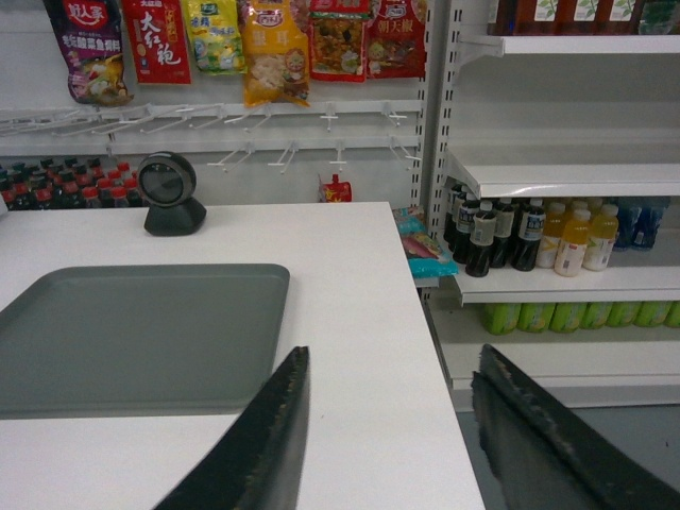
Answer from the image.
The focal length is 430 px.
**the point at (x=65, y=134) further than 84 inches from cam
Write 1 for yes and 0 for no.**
0

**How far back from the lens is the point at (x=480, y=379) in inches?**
3.9

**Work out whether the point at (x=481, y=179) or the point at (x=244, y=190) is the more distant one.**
point at (x=244, y=190)

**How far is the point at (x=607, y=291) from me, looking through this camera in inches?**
43.6

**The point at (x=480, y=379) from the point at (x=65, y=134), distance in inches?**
55.1

